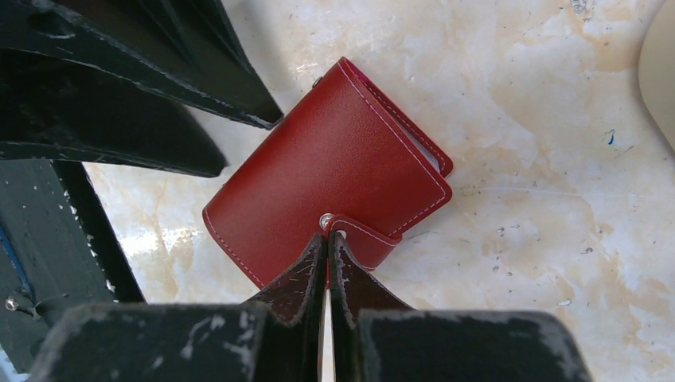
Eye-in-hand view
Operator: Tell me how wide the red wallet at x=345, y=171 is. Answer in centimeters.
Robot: 7.6 cm.
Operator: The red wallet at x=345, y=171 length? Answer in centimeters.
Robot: 10.8 cm.
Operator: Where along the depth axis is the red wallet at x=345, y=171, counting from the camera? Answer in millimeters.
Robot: 148 mm.
